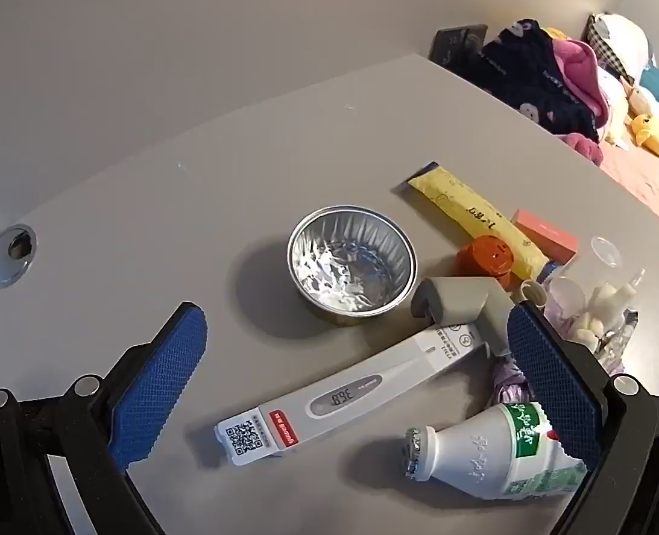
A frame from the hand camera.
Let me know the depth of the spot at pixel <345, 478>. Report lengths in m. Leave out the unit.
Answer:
0.187
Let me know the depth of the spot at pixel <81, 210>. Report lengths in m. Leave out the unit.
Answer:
0.265
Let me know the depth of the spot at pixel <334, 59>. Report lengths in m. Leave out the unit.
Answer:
0.397
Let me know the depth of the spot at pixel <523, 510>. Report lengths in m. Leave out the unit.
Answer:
0.174
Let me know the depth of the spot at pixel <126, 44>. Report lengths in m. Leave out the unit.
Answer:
0.223
